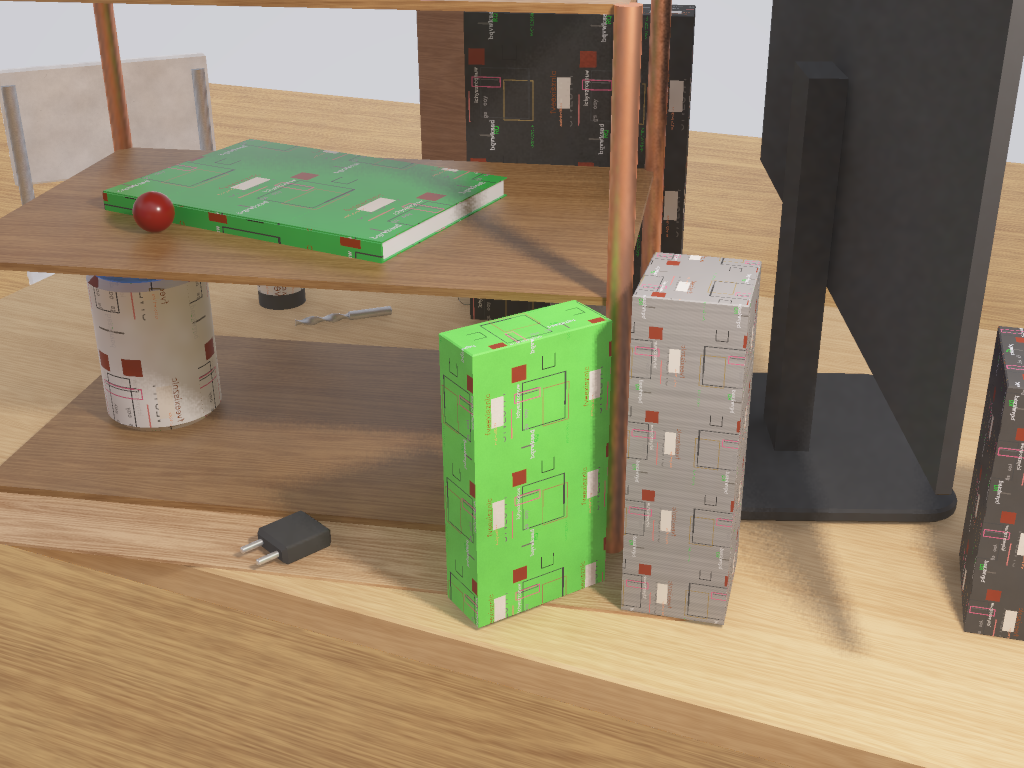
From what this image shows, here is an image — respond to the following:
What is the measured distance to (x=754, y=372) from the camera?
1.075 meters

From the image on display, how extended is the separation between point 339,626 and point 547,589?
132 millimetres

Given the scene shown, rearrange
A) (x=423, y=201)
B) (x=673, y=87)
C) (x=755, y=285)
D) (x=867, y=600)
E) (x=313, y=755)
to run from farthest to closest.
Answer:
(x=313, y=755) → (x=673, y=87) → (x=423, y=201) → (x=867, y=600) → (x=755, y=285)

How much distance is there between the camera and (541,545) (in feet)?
2.468

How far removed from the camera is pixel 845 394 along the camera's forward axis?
3.307 ft

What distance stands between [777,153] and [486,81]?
0.256 meters

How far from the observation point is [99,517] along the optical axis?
2.843 ft

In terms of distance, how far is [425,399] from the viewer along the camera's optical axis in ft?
3.332

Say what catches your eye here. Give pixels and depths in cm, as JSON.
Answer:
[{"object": "box", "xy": [687, 433], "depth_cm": 70.3}, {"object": "plug", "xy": [290, 538], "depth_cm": 81.5}]

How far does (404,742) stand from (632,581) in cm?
134.2

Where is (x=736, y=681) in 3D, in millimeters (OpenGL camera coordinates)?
(125, -166, -708)

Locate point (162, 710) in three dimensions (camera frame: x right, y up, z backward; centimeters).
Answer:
(-57.1, -53.3, -206.9)

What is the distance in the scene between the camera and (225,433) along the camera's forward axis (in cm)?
96.5

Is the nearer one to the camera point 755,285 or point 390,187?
point 755,285

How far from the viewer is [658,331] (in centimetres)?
68.2

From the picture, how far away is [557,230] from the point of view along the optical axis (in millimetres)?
867

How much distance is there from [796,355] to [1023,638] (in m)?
0.248

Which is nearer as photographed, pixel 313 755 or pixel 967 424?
pixel 967 424
